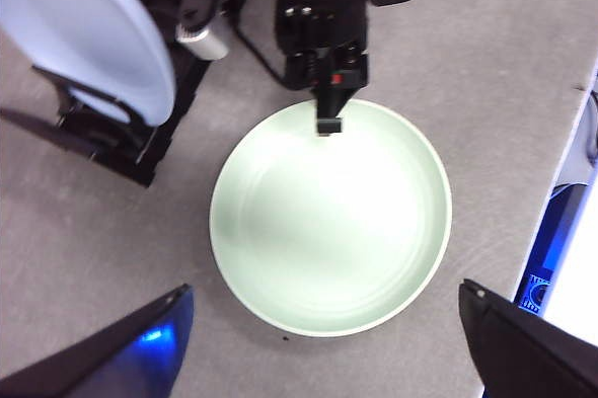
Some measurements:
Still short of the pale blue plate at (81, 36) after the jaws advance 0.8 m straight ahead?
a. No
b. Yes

a.

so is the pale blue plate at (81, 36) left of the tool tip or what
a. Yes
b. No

a.

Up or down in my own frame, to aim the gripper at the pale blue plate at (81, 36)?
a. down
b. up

b.

